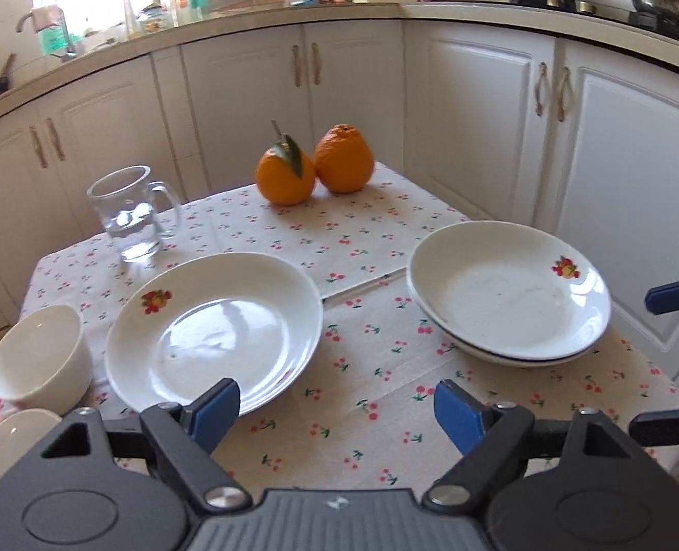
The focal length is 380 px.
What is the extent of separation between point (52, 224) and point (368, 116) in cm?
114.6

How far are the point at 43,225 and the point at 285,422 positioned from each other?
1.175 meters

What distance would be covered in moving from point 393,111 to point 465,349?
4.149 ft

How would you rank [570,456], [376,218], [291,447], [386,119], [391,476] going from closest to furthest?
[570,456] → [391,476] → [291,447] → [376,218] → [386,119]

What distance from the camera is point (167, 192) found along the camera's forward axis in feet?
1.302

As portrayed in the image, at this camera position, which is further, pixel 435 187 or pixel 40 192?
pixel 435 187

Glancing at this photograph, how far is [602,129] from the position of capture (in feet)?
2.225

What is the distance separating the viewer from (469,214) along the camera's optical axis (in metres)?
1.237

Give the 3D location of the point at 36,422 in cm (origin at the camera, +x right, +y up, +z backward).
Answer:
(-21.2, -9.9, -18.8)

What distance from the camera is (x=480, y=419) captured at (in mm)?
100

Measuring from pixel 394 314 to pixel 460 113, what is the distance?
3.284 feet

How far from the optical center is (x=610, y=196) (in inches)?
28.54

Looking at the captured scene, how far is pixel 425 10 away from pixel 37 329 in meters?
1.241

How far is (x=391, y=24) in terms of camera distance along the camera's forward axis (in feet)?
3.660

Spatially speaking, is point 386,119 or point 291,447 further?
point 386,119

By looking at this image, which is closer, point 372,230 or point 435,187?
point 372,230

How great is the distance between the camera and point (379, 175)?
55.8cm

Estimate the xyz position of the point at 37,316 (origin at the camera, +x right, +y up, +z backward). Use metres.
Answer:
(-0.282, -0.034, -0.272)

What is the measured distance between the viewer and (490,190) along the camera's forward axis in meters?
1.107

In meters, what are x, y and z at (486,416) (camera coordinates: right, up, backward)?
(0.043, -0.040, -0.099)

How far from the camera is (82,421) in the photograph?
0.256 feet

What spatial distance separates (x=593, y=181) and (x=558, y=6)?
1.565 feet

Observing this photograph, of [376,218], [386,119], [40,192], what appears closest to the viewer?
[376,218]
